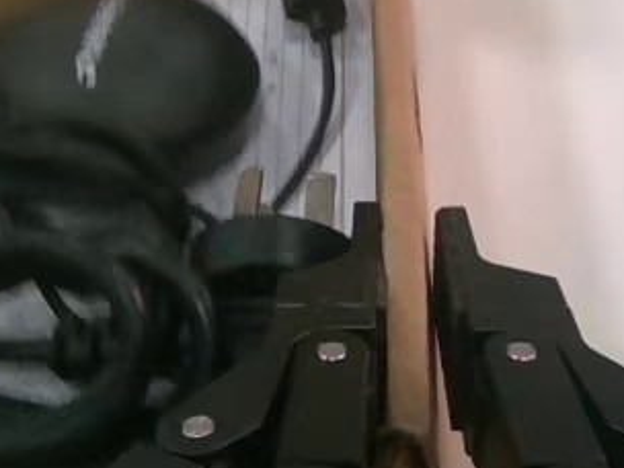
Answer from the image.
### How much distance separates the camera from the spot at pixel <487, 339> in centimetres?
In camera coordinates, the spot at pixel <487, 339> has a depth of 11.6 cm.

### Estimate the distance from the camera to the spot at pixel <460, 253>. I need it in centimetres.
From the lens, the spot at pixel <460, 253> is about 13.9 cm away.

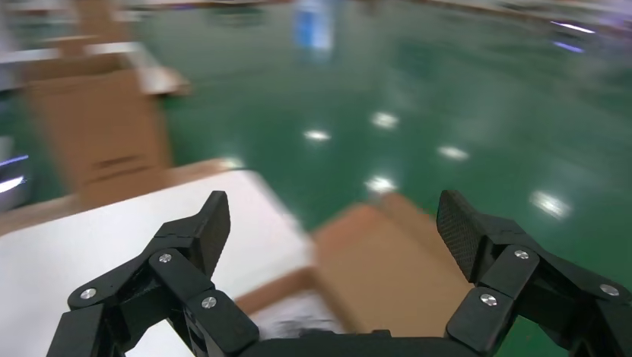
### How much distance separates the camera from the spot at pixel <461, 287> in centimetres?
In camera coordinates, the spot at pixel <461, 287> has a depth of 51.9 cm.

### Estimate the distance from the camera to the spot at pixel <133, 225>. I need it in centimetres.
From the lens, the spot at pixel <133, 225> is about 75.4 cm away.

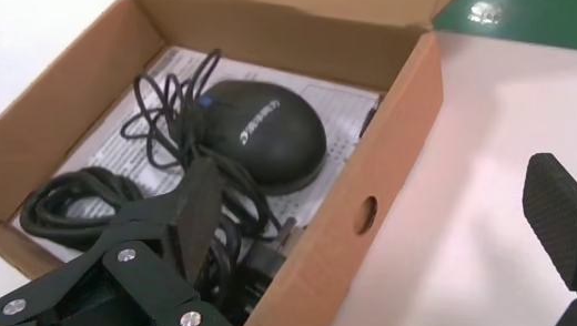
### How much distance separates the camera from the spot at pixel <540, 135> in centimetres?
In camera coordinates, the spot at pixel <540, 135> has a depth of 25.4 cm.

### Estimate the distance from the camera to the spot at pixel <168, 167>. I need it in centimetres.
From the lens, the spot at pixel <168, 167> is about 32.4 cm away.

